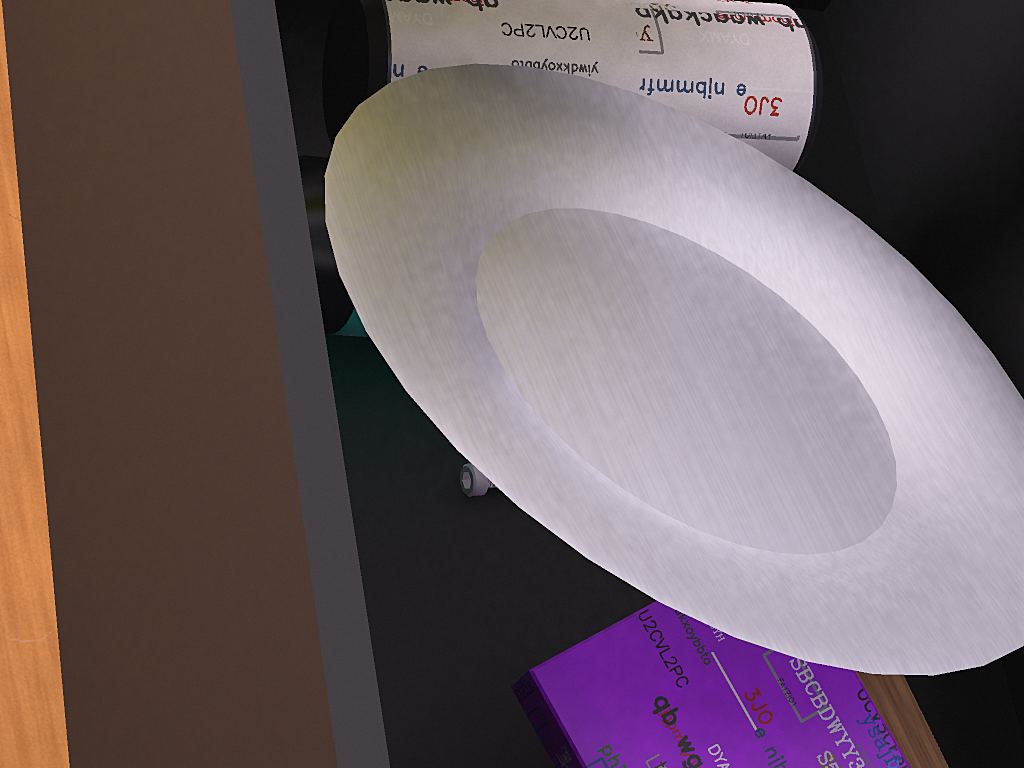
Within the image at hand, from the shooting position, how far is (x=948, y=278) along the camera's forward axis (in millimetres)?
837

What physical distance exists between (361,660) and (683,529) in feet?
0.37

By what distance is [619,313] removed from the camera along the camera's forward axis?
25.98 inches

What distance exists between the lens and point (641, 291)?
26.48 inches

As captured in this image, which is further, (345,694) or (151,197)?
(151,197)

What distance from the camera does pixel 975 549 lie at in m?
0.65

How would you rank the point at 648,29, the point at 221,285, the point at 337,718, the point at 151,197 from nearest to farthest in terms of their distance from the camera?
the point at 337,718, the point at 221,285, the point at 151,197, the point at 648,29

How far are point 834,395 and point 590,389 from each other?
8.3 centimetres

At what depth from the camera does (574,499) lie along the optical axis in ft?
1.90

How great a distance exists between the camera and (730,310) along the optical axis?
0.69 m

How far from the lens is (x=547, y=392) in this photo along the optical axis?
0.62 meters

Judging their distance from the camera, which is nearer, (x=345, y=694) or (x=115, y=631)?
(x=345, y=694)

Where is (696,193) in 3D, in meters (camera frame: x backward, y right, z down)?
(-0.712, 0.049, -0.051)

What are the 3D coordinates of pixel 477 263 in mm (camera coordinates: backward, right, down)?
(-645, -8, -29)

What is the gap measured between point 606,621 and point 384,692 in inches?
2.94

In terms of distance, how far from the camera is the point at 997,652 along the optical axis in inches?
24.09

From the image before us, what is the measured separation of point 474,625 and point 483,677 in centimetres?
1.6

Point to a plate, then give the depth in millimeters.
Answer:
(688,365), 658 millimeters
